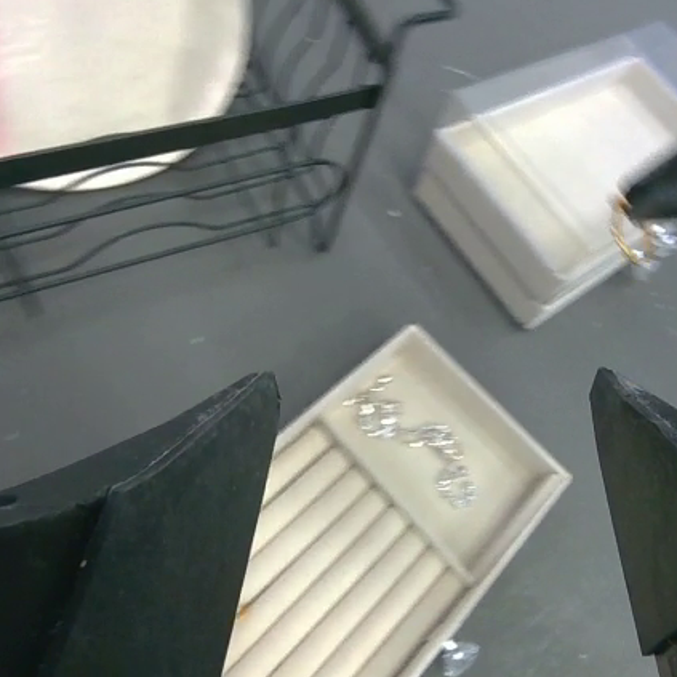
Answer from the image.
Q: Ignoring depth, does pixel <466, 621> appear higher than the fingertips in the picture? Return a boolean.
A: false
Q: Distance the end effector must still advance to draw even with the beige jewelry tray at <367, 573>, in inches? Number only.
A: 0.8
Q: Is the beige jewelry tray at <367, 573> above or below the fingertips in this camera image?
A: below
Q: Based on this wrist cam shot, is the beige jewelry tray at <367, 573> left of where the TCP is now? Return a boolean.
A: true
